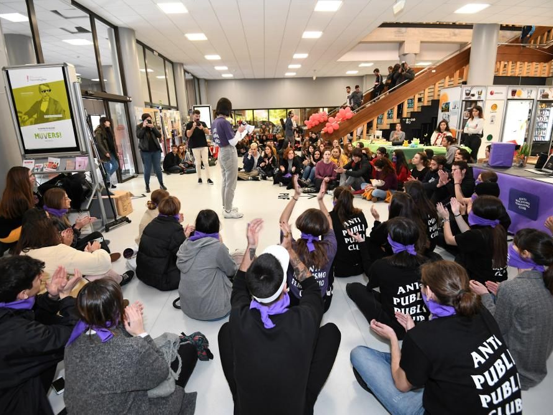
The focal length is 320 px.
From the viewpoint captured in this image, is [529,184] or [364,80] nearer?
[529,184]

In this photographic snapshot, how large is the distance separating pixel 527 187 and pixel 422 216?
1.99 meters

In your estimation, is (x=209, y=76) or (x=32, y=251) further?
(x=209, y=76)

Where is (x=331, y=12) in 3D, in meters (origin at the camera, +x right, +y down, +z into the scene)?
(1.23, -4.37, 7.20)

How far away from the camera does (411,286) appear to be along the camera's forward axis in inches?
77.7

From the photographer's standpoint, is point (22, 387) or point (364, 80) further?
point (364, 80)

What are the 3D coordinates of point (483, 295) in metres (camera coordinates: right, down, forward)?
(1.32, 0.56, 2.04)

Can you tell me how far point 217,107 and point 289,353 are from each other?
439cm

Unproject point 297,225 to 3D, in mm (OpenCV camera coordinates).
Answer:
(152, 130, 2305)

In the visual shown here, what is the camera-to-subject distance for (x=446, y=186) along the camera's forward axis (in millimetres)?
4210

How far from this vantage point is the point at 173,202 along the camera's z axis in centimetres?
287

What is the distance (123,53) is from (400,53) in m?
10.5

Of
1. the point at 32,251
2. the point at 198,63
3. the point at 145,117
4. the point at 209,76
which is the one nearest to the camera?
the point at 32,251

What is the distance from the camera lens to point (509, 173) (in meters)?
4.33

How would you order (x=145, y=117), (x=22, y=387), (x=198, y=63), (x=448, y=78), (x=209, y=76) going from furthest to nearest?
(x=209, y=76) → (x=198, y=63) → (x=448, y=78) → (x=145, y=117) → (x=22, y=387)

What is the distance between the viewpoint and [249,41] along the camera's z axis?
9.65 meters

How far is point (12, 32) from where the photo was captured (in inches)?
257

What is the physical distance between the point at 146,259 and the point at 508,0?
29.1 ft

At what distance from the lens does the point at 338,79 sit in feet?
60.7

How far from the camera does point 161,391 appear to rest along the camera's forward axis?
146 centimetres

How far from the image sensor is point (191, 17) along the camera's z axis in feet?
23.5

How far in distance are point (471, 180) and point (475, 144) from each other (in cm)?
346

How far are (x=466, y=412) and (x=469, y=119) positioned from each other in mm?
7667
